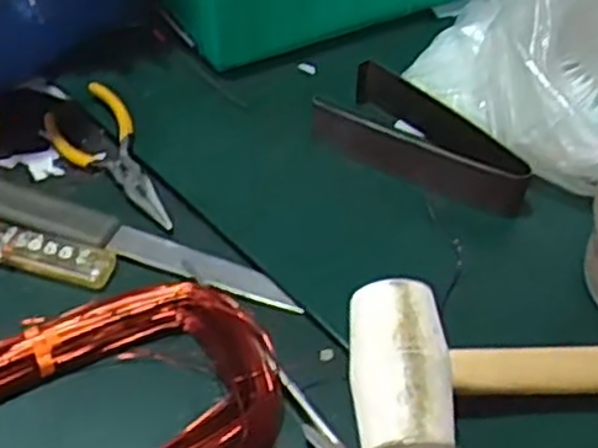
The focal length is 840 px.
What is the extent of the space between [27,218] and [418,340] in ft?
0.762

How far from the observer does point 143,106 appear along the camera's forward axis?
1.803 feet

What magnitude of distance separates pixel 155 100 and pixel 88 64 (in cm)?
6.3

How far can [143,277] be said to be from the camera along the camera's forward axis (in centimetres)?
45.4

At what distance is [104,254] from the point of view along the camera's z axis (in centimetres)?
45.3

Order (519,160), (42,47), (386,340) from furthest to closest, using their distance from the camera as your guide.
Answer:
(42,47), (519,160), (386,340)

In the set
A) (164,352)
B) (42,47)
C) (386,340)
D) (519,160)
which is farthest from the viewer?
(42,47)

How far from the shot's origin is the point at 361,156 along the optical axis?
504mm

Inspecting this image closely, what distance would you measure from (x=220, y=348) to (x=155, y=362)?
34 millimetres

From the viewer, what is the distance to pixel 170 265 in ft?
1.496

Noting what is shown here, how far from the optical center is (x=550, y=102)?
47.8cm

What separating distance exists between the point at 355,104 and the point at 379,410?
249mm

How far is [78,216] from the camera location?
18.64 inches

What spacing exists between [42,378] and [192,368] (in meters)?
0.071

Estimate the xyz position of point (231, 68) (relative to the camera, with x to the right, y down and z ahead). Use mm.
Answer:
(-47, -107, 577)

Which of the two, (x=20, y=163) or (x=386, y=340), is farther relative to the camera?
(x=20, y=163)

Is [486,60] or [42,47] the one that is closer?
[486,60]

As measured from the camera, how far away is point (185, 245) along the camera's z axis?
18.40 inches

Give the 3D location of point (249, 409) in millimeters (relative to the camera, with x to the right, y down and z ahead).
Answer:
(-22, 85, 382)

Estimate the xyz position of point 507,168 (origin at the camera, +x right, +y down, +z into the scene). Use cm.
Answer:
(12.1, -3.3, 48.2)

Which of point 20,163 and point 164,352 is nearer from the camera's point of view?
point 164,352

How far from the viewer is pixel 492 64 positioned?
1.677ft

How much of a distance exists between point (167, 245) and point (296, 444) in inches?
5.38
